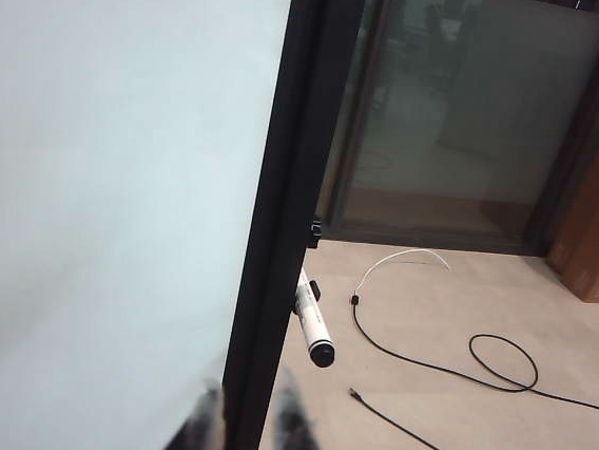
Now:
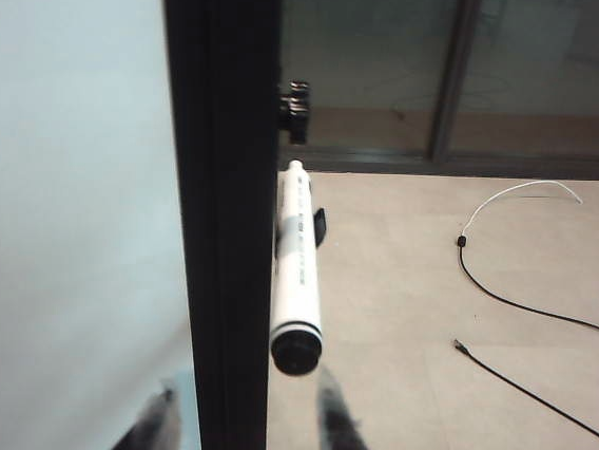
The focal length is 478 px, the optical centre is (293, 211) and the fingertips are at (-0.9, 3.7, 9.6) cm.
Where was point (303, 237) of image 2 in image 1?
[311, 297]
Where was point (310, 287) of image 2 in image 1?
[323, 324]
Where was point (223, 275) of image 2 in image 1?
[262, 320]
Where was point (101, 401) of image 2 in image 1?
[159, 408]
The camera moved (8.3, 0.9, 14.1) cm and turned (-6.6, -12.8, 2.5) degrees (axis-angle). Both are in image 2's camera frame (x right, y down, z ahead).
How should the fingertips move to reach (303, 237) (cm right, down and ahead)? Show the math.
Match in image 1: (311, 297)
Lens distortion: small
With the camera's turn undone = (311, 297) rotated by (6.6, 12.8, -2.5) degrees = (422, 240)
Parallax in x = 422 - 303 = 119 px
Pixels from centre = 422 - 293 = 129 px
Depth = (focal length · move right - pixels from centre · move ahead) / parallax = (478 · 8.3 - 129 · 14.1) / 119 = (3967.4 - 1818.9) / 119 = 2148.5 / 119 = 18.1 cm
Right of the camera = (x - centre x) · depth / focal length = (303 - 293) · 18.1 / 478 = 0.4 cm
Down from the camera = (y - centre y) · depth / focal length = (237 - 211) · 18.1 / 478 = 1.0 cm
Offset = (right, down, depth) - fingertips = (0.4, 1.0, 18.1) - (-0.9, 3.7, 9.6) = (1.3, -2.7, 8.5) cm
If I closed now, would that point be between the fingertips? no
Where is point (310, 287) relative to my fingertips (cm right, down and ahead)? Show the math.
Match in image 1: (323, 324)
Lens distortion: small
With the camera's turn undone = (323, 324) rotated by (6.6, 12.8, -2.5) degrees = (436, 267)
Parallax in x = 436 - 310 = 126 px
Pixels from centre = 436 - 293 = 143 px
Depth = (focal length · move right - pixels from centre · move ahead) / parallax = (478 · 8.3 - 143 · 14.1) / 126 = (3967.4 - 2016.3) / 126 = 1951.1 / 126 = 15.5 cm
Right of the camera = (x - centre x) · depth / focal length = (310 - 293) · 15.5 / 478 = 0.6 cm
Down from the camera = (y - centre y) · depth / focal length = (287 - 211) · 15.5 / 478 = 2.5 cm
Offset = (right, down, depth) - fingertips = (0.6, 2.5, 15.5) - (-0.9, 3.7, 9.6) = (1.5, -1.2, 5.9) cm
If I closed now, would that point be between the fingertips? no
